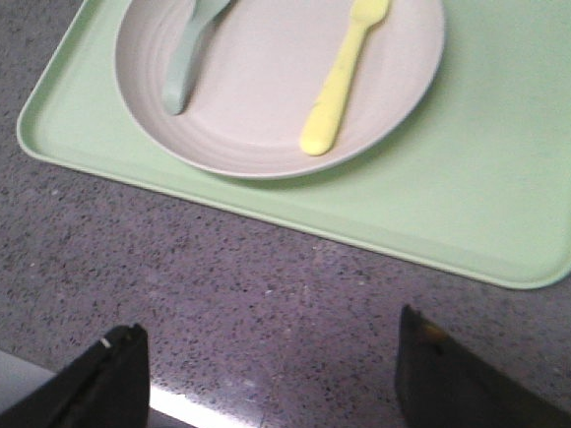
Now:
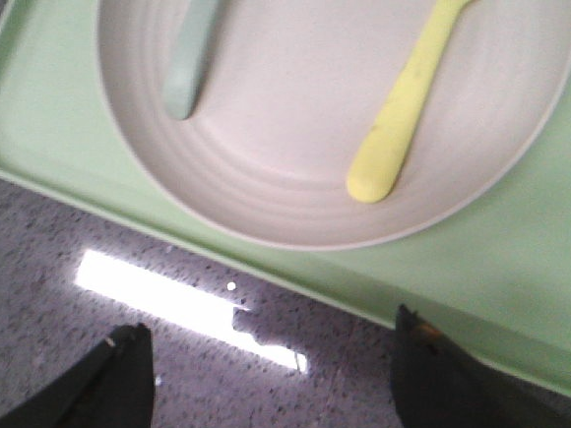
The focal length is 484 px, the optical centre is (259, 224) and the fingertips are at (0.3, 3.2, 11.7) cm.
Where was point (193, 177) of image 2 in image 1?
[186, 147]
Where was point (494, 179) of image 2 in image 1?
[397, 120]
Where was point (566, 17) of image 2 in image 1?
[435, 20]
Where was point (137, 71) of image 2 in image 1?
[144, 84]
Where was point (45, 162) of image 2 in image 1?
[77, 152]
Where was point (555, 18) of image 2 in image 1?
[430, 24]
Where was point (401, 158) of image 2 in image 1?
[336, 123]
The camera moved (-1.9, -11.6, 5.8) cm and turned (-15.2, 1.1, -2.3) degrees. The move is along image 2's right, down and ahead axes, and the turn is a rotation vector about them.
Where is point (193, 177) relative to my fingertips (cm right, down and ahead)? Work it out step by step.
Same point in image 1: (186, 147)
Lens distortion: small
Without the rotation = (186, 147) rotated by (15.2, -1.1, 2.3) degrees = (176, 2)
Disparity in y = 2 − 177 = -175 px
Pixels from centre = 2 − 224 = -222 px
Depth = (focal length × move down − pixels from centre × move ahead) ÷ disparity = (484 × (-11.6) − (-222) × 5.8) ÷ (-175) = (-5614.4 − (-1287.6)) ÷ (-175) = -4326.8 ÷ (-175) = 24.7 cm
Right of the camera = (x − centre x) × depth ÷ focal length = (193 − 259) × 24.7 ÷ 484 = -3.4 cm
Down from the camera = (y − centre y) × depth ÷ focal length = (177 − 224) × 24.7 ÷ 484 = -2.4 cm
From the fingertips = (right, down, depth) − fingertips = (-3.4, -2.4, 24.7) − (0.3, 3.2, 11.7) = (-3.7, -5.6, 13.0) cm
Between the fingers? no
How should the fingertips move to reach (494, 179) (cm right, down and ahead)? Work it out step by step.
Same point in image 1: (397, 120)
Lens distortion: small
Without the rotation = (397, 120) rotated by (15.2, -1.1, 2.3) degrees = (407, -19)
Disparity in y = -19 − 179 = -198 px
Pixels from centre = -19 − 224 = -243 px
Depth = (focal length × move down − pixels from centre × move ahead) ÷ disparity = (484 × (-11.6) − (-243) × 5.8) ÷ (-198) = (-5614.4 − (-1409.4)) ÷ (-198) = -4205 ÷ (-198) = 21.2 cm
Right of the camera = (x − centre x) × depth ÷ focal length = (494 − 259) × 21.2 ÷ 484 = 10.3 cm
Down from the camera = (y − centre y) × depth ÷ focal length = (179 − 224) × 21.2 ÷ 484 = -2.0 cm
From the fingertips = (right, down, depth) − fingertips = (10.3, -2.0, 21.2) − (0.3, 3.2, 11.7) = (10.0, -5.2, 9.5) cm
Between the fingers? no
